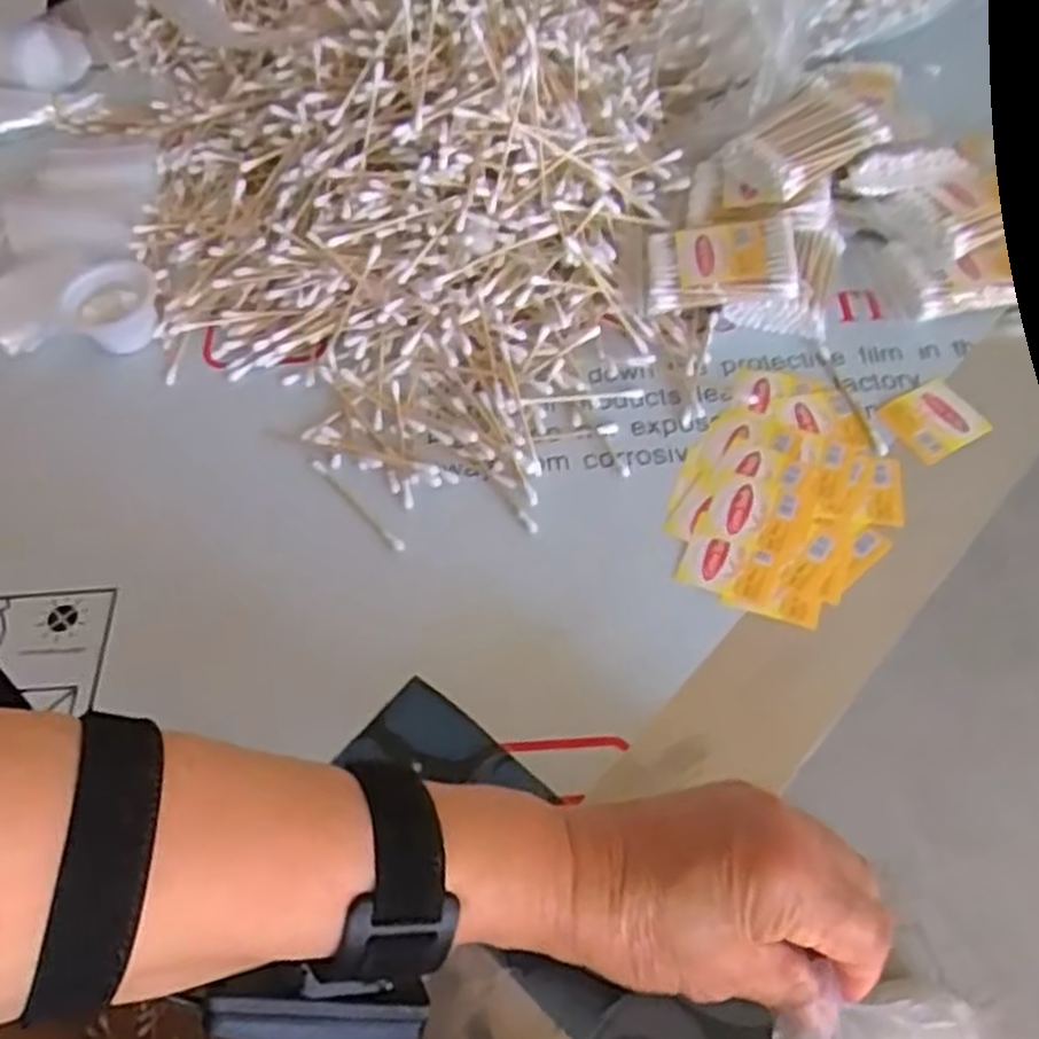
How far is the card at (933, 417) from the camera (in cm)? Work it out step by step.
Opposite edges: (876, 411), (991, 428)
Real size ~ 5.8 cm
Size in the image = sqrt((991 - 876)**2 + (428 - 411)**2) = 116 px
Focal length ~ 910 px
Depth = focal length * real size / size in the image = 910 * 5.8 / 116 = 45.5 cm
